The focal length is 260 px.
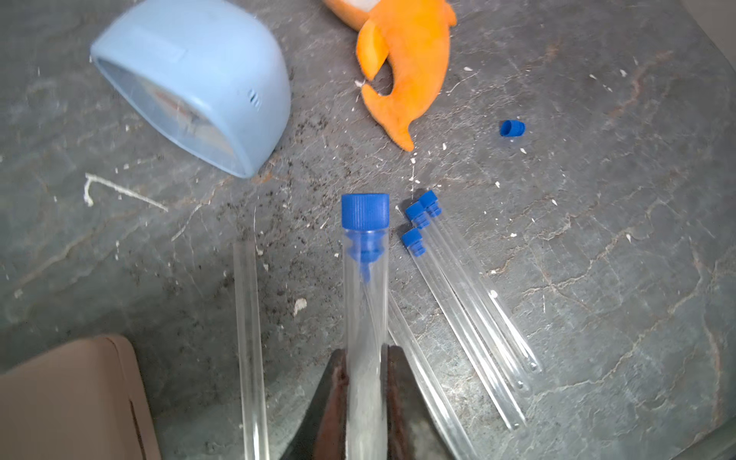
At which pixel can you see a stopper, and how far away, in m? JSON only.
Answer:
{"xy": [413, 241], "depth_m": 0.210}

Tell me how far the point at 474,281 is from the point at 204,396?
217 mm

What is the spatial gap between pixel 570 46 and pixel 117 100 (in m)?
0.496

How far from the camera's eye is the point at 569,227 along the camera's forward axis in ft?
0.813

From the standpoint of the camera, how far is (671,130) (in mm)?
302

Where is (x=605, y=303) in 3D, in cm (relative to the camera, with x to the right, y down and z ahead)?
(21.2, 7.1, 23.0)

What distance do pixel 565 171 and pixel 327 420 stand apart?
0.309m

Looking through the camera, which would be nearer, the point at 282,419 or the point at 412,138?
the point at 282,419

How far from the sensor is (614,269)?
241 millimetres

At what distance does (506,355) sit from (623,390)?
0.102m

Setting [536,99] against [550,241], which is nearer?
[550,241]

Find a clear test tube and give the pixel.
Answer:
[365, 311]

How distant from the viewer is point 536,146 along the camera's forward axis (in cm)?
27.0

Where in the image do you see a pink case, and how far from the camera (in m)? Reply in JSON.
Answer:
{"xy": [72, 398], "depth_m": 0.143}

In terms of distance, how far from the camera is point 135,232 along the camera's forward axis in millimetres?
198

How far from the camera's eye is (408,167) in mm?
244

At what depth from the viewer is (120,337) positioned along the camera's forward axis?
6.80 inches

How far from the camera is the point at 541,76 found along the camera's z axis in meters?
0.300

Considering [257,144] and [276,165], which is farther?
[276,165]

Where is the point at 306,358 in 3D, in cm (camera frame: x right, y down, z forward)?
(-4.5, 9.6, 18.9)
